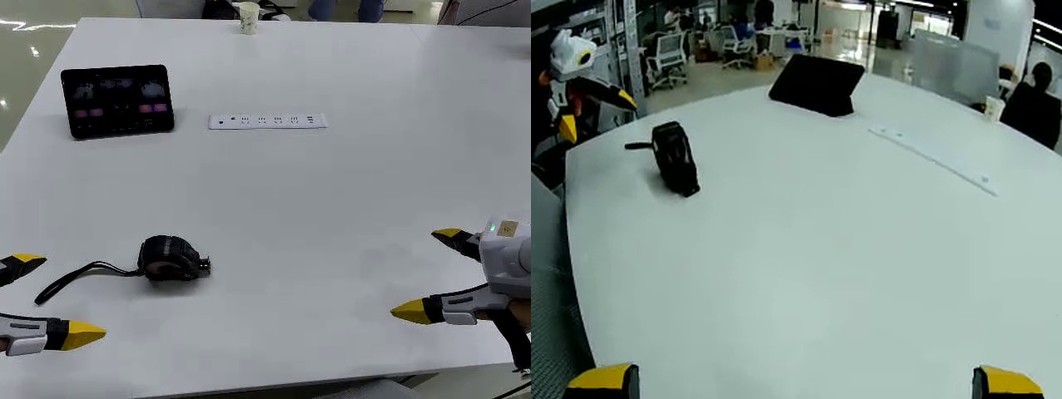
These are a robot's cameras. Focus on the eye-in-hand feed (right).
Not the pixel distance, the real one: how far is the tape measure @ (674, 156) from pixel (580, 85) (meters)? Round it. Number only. 0.25
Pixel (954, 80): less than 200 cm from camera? Yes
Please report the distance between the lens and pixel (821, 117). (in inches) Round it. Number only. 24
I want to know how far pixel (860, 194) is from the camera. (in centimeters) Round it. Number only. 39
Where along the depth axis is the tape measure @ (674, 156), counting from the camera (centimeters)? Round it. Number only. 37
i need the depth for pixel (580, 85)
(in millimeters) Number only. 373
